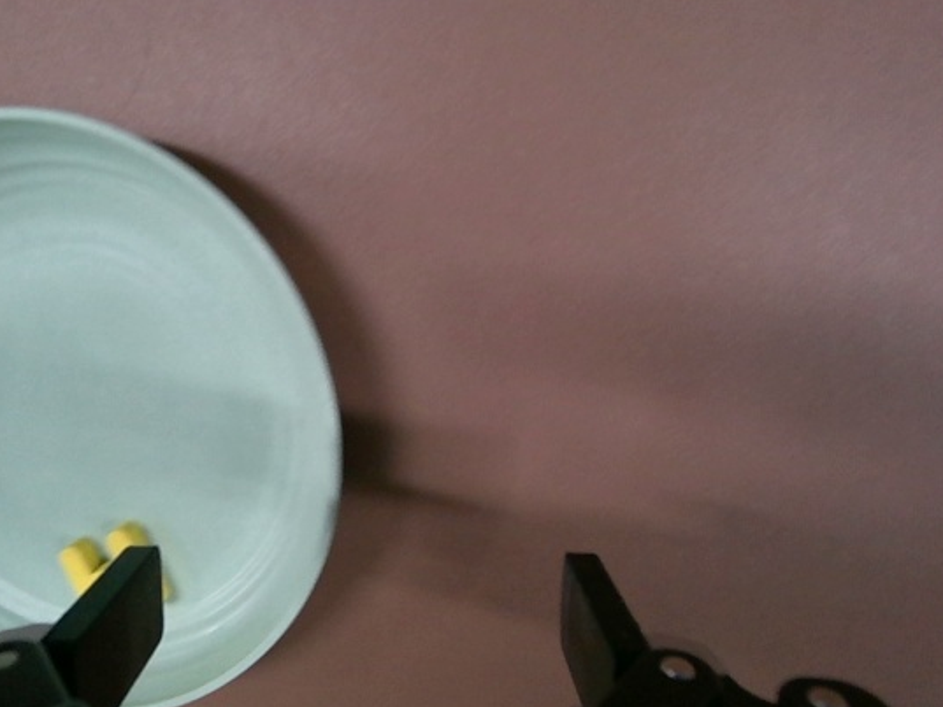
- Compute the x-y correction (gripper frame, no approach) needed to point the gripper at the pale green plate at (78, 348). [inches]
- Move the gripper 4.0 in to the left and 2.0 in up.
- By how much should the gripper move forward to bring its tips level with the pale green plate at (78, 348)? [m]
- Roughly 0.071 m.
